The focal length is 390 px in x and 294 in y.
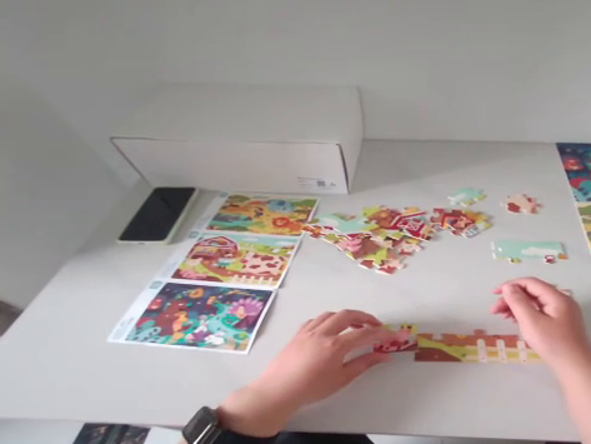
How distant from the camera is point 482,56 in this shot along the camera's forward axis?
762mm

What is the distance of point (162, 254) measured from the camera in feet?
2.188

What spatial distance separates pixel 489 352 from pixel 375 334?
149mm

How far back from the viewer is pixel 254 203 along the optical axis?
2.419 feet

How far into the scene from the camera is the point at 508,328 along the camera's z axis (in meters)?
0.423

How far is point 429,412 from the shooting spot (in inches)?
15.01

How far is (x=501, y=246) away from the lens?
54.3 centimetres

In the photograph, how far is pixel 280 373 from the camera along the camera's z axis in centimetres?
37.2

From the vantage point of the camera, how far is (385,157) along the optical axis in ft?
2.480

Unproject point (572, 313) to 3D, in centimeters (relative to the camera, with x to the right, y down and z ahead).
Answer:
(28.5, 12.2, 34.1)

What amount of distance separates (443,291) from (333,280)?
0.513ft

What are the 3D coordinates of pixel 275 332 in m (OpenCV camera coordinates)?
(-0.027, 0.186, 0.505)

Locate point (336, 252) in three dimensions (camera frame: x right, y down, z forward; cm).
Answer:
(6.1, 6.0, 59.6)

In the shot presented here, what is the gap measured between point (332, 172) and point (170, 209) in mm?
305

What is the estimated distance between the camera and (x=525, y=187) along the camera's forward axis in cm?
64.8
